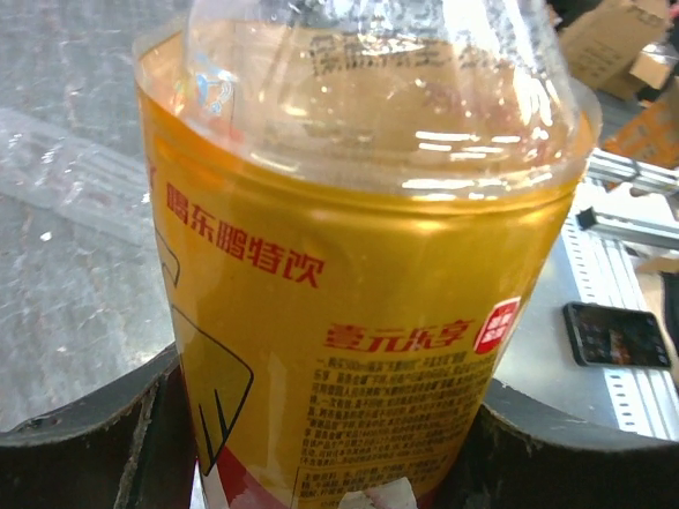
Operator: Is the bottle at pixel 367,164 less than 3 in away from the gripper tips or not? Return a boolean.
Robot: False
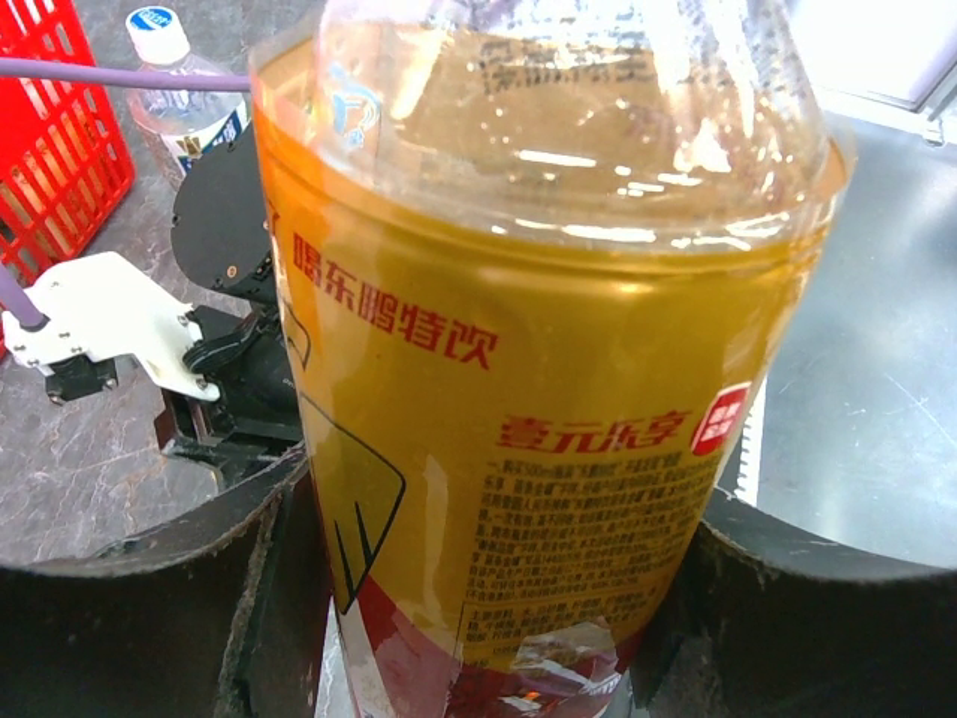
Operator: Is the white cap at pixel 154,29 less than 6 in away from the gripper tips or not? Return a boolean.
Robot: False
